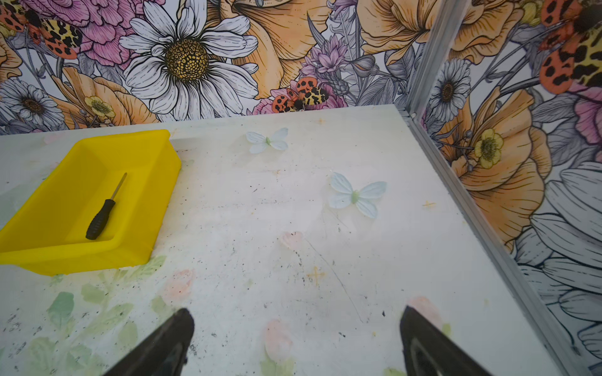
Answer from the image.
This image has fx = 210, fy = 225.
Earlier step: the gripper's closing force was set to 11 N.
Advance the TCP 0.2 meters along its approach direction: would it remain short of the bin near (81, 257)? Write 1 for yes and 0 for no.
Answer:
0
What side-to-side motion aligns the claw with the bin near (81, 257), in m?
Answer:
left 0.270
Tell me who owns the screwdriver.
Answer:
Can't tell from the photo.
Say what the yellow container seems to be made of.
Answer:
Probably plastic.
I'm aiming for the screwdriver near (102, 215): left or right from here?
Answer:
left
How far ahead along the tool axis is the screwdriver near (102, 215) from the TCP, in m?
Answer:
0.258
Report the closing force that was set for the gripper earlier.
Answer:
The gripper's closing force was set to 11 N.
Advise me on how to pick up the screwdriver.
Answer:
Grip it firmly around its thick handle and lift it clear of the container's sides.
